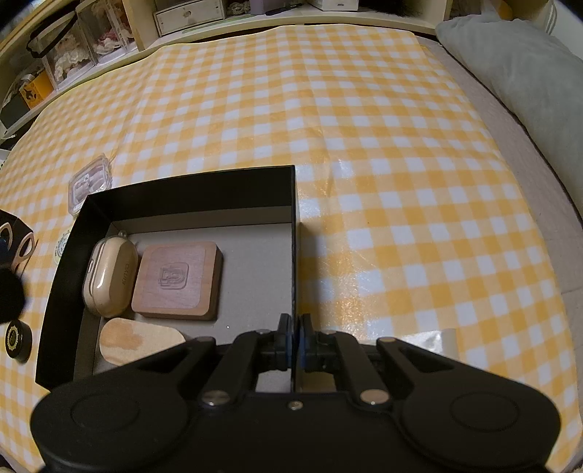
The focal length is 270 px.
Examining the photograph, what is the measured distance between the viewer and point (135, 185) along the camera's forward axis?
0.19 meters

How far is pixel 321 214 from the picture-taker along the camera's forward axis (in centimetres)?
23.7

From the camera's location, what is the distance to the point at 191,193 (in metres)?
0.20

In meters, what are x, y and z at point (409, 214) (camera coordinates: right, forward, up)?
(0.103, 0.232, 0.035)

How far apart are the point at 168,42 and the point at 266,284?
58.5 centimetres

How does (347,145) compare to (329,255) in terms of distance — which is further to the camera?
(347,145)

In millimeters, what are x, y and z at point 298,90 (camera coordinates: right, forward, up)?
(2, 316, 217)

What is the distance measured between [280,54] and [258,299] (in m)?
0.40

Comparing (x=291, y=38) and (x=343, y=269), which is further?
(x=291, y=38)

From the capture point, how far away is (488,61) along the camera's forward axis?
0.29 metres

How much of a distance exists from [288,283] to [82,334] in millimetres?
192

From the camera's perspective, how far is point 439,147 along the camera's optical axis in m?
0.27

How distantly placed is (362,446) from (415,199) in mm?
238

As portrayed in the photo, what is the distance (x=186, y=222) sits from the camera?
0.760 feet

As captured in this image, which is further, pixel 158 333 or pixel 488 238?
pixel 488 238

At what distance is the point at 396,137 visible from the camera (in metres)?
0.28

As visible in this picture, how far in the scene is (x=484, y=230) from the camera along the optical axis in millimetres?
221
